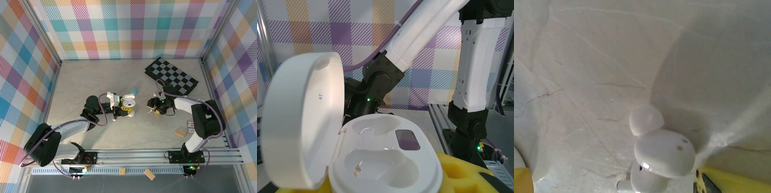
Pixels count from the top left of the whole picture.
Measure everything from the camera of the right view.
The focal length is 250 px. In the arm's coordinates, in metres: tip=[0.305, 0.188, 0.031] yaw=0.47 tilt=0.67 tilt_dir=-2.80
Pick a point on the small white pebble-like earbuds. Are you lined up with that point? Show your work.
Small white pebble-like earbuds: at (662, 155)
Spot straight below the gripper: (630, 164)
Error right in the picture ≈ 0.014 m
Error up in the picture ≈ 0.013 m
Picture right, in the arm's axes = (cos(yaw), sin(yaw)) = (cos(0.47), sin(0.47)) = (0.892, 0.453)
Picture up, in the arm's axes = (-sin(yaw), cos(yaw)) = (-0.453, 0.892)
Move = error right × picture right + error up × picture up = 0.014 × (0.892, 0.453) + 0.013 × (-0.453, 0.892) = (0.007, 0.018) m
Goal = tip + move = (0.305, 0.188) + (0.007, 0.018) = (0.312, 0.206) m
Length of the move = √(0.007² + 0.018²) = 0.019 m
Lined up (within 0.02 m)? 0.019 < 0.02, so yes
